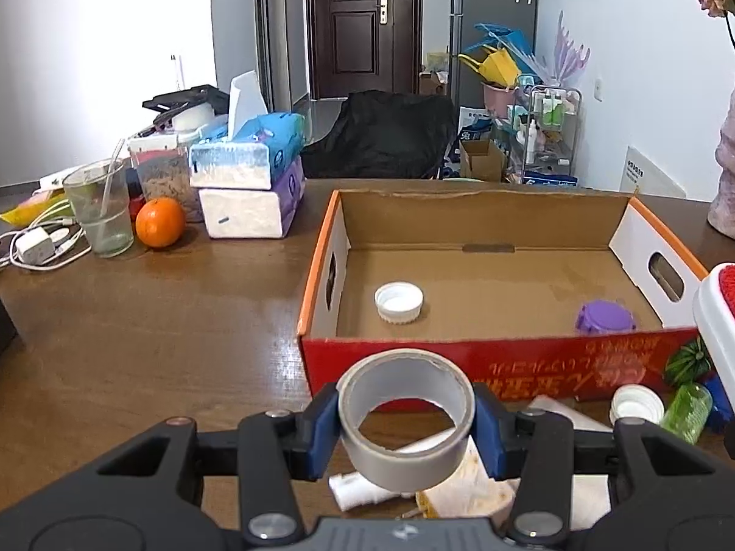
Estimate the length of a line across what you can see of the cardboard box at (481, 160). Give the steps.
Real size ≈ 23.5 cm
Endpoints: (460, 160), (505, 161)
Apparent size = √((505 - 460)² + (161 - 160)²) = 45 px
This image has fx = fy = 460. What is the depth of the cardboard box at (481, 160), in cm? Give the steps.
Depth = focal length × real size / apparent size = 460 × 23.5 / 45 = 240.2 cm
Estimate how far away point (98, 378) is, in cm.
32.0
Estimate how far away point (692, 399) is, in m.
0.27
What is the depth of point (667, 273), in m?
0.40
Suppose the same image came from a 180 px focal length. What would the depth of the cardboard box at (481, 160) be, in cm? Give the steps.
Depth = focal length × real size / apparent size = 180 × 23.5 / 45 = 94.0 cm
